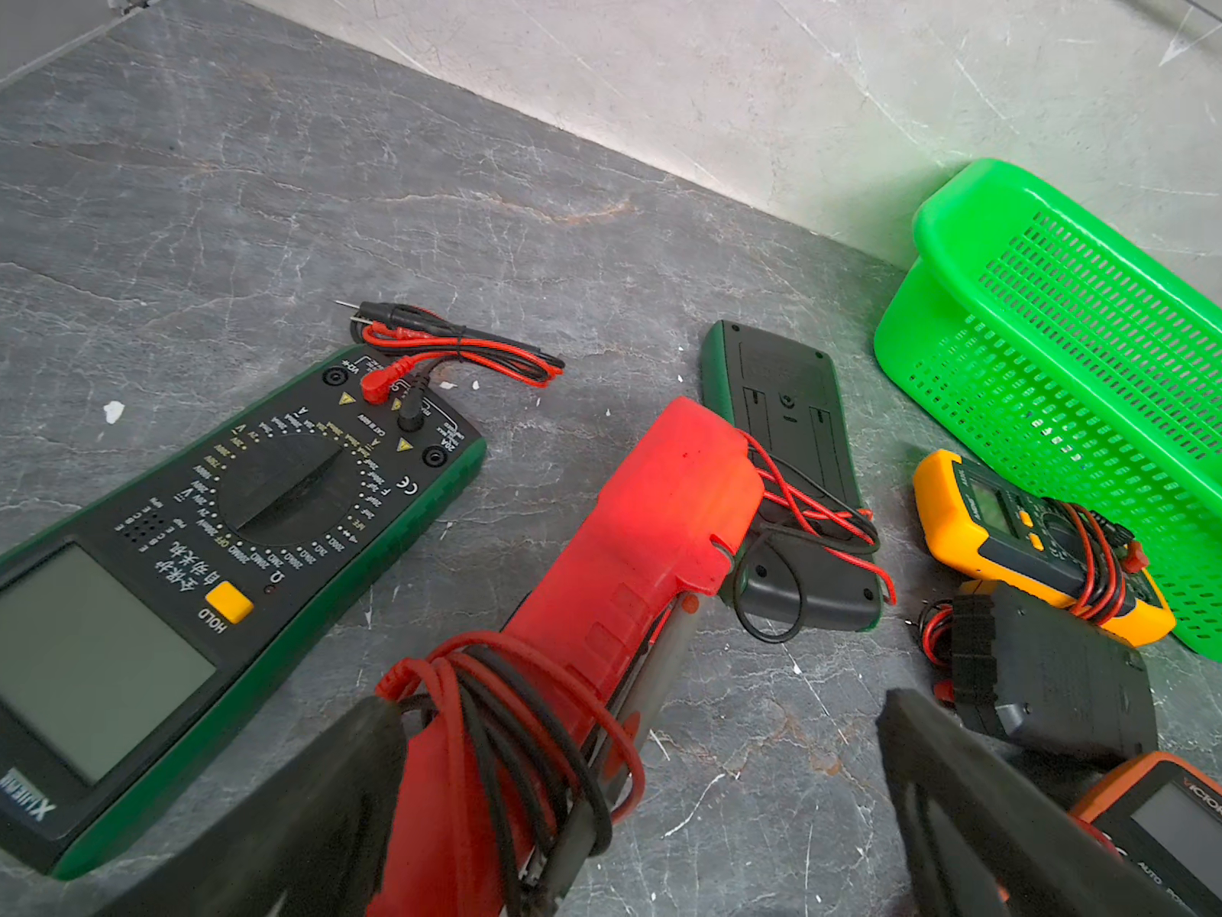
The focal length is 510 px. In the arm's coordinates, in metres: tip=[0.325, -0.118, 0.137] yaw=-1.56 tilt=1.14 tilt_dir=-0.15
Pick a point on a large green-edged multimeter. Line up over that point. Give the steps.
Large green-edged multimeter: at (95, 660)
Going straight down, the gripper lands at: (587, 759)
Error right in the image ~ -0.136 m
Error up in the image ~ 0.025 m
Image right, in the arm's axes = (cos(yaw), sin(yaw)) = (cos(-1.56), sin(-1.56)) = (0.011, -1.000)
Image up, in the arm's axes = (-sin(yaw), cos(yaw)) = (1.000, 0.011)
Move = error right * image right + error up * image up = -0.136 * (0.011, -1.000) + 0.025 * (1.000, 0.011) = (0.024, 0.136) m
Target = tip + move = (0.325, -0.118) + (0.024, 0.136) = (0.349, 0.018) m
Length of the move = sqrt(0.024**2 + 0.136**2) = 0.138 m
Lined up before moving (within 0.02 m)? 0.138 >= 0.02, so no
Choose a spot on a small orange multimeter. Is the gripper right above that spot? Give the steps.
Small orange multimeter: at (1184, 832)
Going straight down, the gripper lands at: (587, 759)
Error right in the image ~ 0.252 m
Error up in the image ~ -0.014 m
Image right, in the arm's axes = (cos(yaw), sin(yaw)) = (cos(-1.56), sin(-1.56)) = (0.011, -1.000)
Image up, in the arm's axes = (-sin(yaw), cos(yaw)) = (1.000, 0.011)
Move = error right * image right + error up * image up = 0.252 * (0.011, -1.000) + (-0.014) * (1.000, 0.011) = (-0.011, -0.252) m
Target = tip + move = (0.325, -0.118) + (-0.011, -0.252) = (0.314, -0.370) m
Length of the move = sqrt((-0.011)**2 + (-0.252)**2) = 0.252 m
Lined up (within 0.02 m)? 0.252 >= 0.02, so no
